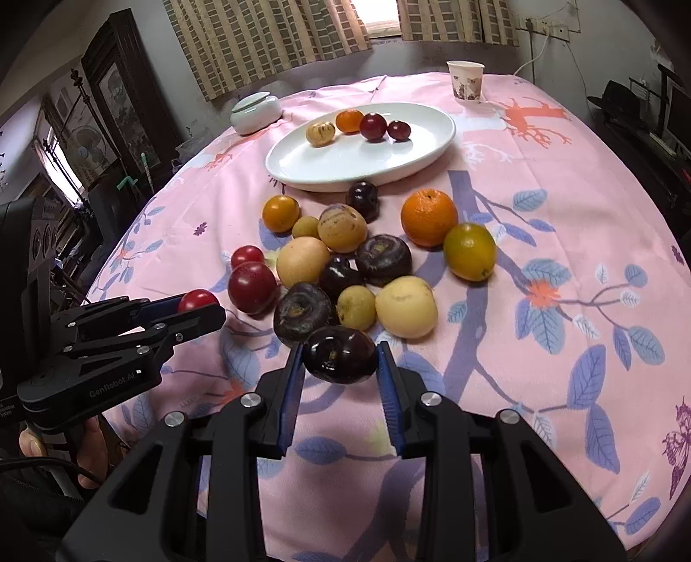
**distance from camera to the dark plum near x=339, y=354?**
Approximately 10.3 cm

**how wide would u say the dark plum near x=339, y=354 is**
Approximately 3.0 cm

